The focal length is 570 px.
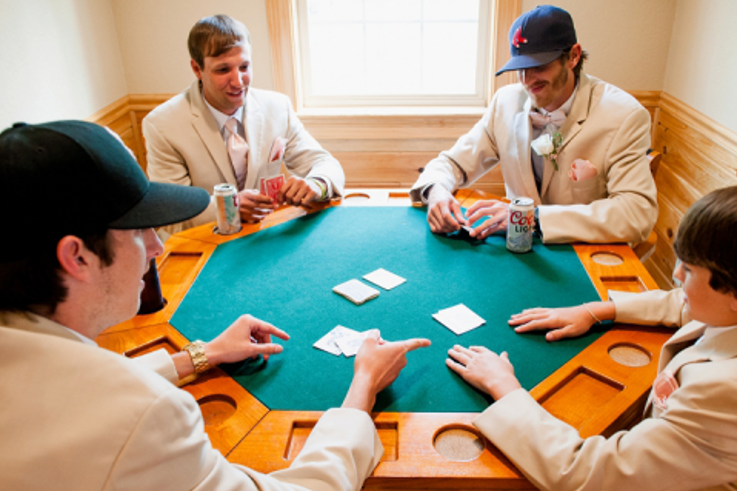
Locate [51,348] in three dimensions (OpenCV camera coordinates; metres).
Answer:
(-0.45, 0.15, 0.82)

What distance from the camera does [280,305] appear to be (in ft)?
5.31

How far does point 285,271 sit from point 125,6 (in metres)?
2.59

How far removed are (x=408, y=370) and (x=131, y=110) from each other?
309 cm

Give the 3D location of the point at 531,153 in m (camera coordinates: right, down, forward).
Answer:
(0.69, -0.39, 2.39)

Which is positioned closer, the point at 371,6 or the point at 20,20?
the point at 20,20

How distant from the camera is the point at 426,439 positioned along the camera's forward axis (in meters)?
1.14

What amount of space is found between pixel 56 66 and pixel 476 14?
238 cm

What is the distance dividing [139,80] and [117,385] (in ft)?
10.9

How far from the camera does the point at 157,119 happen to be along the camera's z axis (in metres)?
2.48

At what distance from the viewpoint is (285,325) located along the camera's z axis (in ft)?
5.00

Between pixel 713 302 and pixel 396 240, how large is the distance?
1.13m

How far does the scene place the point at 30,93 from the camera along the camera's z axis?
8.72 feet

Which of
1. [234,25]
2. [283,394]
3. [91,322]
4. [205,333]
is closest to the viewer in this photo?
[91,322]

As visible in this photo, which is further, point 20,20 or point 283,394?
point 20,20

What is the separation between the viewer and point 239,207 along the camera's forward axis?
2.14m

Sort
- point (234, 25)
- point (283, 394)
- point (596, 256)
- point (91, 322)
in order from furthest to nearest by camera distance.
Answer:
point (234, 25)
point (596, 256)
point (283, 394)
point (91, 322)

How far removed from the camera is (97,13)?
336cm

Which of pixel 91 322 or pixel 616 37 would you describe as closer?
pixel 91 322

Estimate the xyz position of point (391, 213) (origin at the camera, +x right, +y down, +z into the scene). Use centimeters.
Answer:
(9, -13, 229)

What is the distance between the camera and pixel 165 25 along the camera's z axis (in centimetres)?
356

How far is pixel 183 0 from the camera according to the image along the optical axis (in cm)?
350

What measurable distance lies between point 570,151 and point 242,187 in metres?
1.45
